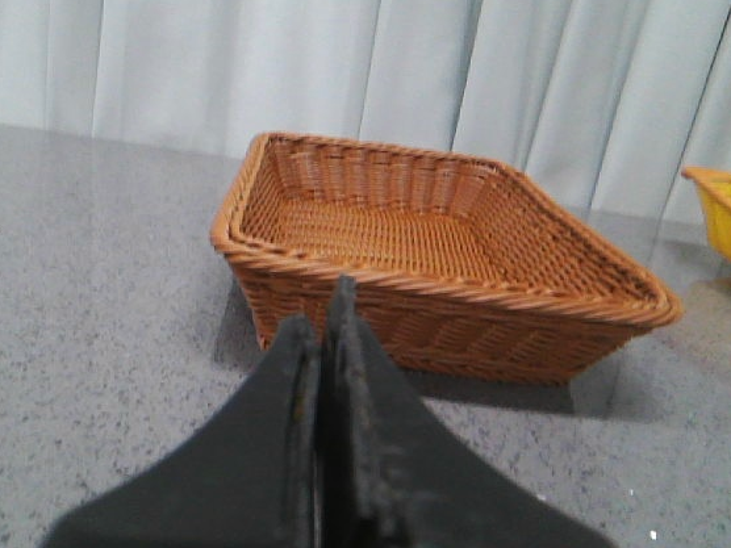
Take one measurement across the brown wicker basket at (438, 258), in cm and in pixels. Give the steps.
Physical size ≈ 23.7 cm
Edges: (211, 229), (672, 295)
Apparent size = √((672 − 211)² + (295 − 229)²) = 466 px
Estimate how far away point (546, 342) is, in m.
0.324
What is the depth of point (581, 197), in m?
0.822
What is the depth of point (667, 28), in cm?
75.4
